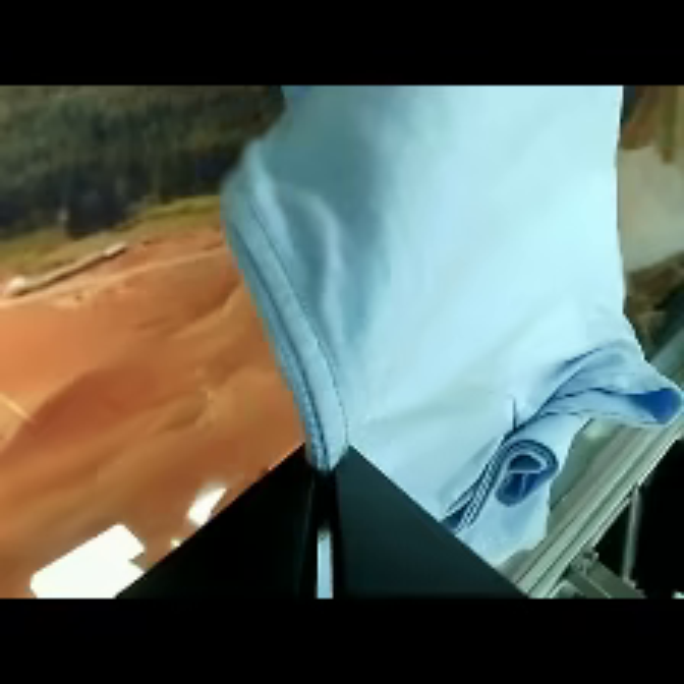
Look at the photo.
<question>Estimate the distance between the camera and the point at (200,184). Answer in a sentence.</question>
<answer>Relative to the camera, the point at (200,184) sits at a depth of 0.224 metres.</answer>
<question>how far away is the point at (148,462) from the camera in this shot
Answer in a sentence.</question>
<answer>The point at (148,462) has a depth from the camera of 0.241 metres.</answer>
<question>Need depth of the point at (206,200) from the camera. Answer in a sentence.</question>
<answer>Looking through the camera, the point at (206,200) is about 0.227 metres away.</answer>
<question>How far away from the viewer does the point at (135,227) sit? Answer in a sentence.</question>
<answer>In this image, the depth of the point at (135,227) is roughly 0.212 metres.</answer>
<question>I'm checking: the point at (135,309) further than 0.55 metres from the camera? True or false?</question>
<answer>False</answer>
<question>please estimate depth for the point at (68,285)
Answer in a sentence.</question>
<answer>The estimated depth of the point at (68,285) from the camera is 0.202 metres.</answer>
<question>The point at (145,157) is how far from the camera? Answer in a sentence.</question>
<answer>The camera sees the point at (145,157) at a depth of 0.208 metres.</answer>
